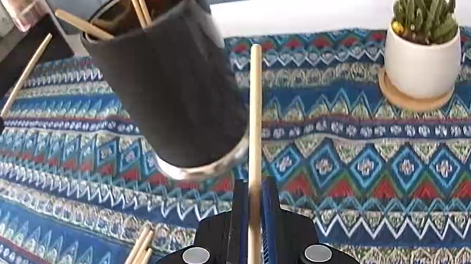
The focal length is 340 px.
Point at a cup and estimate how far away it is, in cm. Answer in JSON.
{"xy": [170, 73], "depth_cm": 24.6}
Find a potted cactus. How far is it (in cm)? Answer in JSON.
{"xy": [423, 51], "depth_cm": 25.9}
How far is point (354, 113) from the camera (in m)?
0.323
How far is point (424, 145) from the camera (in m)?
0.276
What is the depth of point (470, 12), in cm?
39.5
